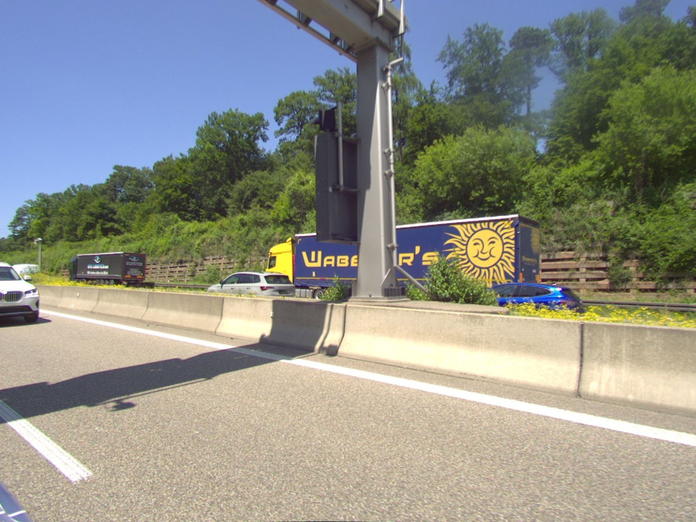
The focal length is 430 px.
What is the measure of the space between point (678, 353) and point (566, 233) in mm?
14990

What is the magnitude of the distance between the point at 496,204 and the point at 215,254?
32578mm

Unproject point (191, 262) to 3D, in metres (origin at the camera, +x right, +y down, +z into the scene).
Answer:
(-19.50, 0.26, 53.08)

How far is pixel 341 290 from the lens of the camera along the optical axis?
9632 millimetres

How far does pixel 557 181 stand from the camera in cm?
2774

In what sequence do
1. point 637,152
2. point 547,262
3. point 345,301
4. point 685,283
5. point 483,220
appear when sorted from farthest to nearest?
point 637,152
point 685,283
point 483,220
point 547,262
point 345,301

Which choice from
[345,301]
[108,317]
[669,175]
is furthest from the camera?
[669,175]

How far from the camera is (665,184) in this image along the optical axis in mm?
24928

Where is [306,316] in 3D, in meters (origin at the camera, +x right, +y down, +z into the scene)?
(-0.77, 0.98, 7.89)

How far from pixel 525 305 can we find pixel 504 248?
1230cm

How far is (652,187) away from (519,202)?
7134 millimetres

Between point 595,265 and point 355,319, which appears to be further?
point 595,265

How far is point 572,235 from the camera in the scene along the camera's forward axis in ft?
62.2

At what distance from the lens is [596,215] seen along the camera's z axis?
86.3 ft

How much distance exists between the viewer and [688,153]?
2471 cm

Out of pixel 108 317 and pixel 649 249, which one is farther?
pixel 649 249

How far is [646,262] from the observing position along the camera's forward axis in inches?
949

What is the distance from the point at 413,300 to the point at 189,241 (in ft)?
168

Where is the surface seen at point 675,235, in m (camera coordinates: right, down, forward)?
(16.75, -1.26, 23.17)

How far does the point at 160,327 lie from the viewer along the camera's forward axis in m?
10.7

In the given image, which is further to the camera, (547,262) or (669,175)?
(669,175)

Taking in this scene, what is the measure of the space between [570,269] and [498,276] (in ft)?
9.93

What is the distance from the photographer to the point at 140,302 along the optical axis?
39.0ft
